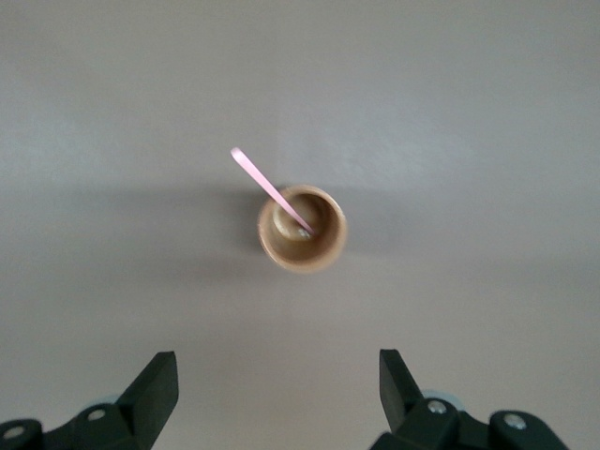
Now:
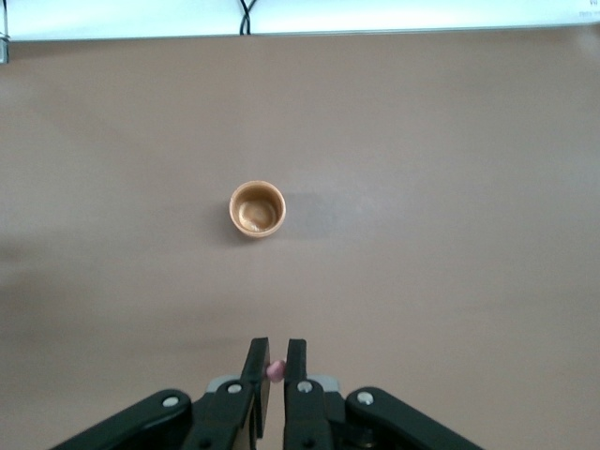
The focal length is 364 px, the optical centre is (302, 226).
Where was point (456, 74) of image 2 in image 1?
out of view
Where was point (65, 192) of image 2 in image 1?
[24, 164]
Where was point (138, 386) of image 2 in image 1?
hidden
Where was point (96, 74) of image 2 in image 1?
out of view
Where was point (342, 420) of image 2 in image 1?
on the gripper
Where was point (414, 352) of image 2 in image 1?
hidden
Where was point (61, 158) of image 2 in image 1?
[17, 115]
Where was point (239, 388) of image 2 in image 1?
on the gripper
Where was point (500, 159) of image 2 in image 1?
out of view
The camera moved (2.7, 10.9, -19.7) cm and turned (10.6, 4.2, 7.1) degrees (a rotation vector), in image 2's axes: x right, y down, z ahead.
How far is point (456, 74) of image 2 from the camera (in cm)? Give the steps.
Match in image 1: out of view, so can't triangulate
Depth ≈ 69.1 cm
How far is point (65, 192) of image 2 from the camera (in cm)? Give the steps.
Match in image 1: (24, 164)
Lens distortion: small
With the camera's turn undone = (24, 164) rotated by (-10.6, -4.2, -7.1) degrees = (-21, 268)
Shift in x = -21 - 65 = -86 px
Pixels from centre = -21 - 302 = -323 px
Depth = (focal length · move right - pixels from centre · move ahead) / shift = (364 · 2.7 - (-323) · (-19.7)) / (-86) = (982.8 - 6363.1) / (-86) = -5380.3 / (-86) = 62.6 cm
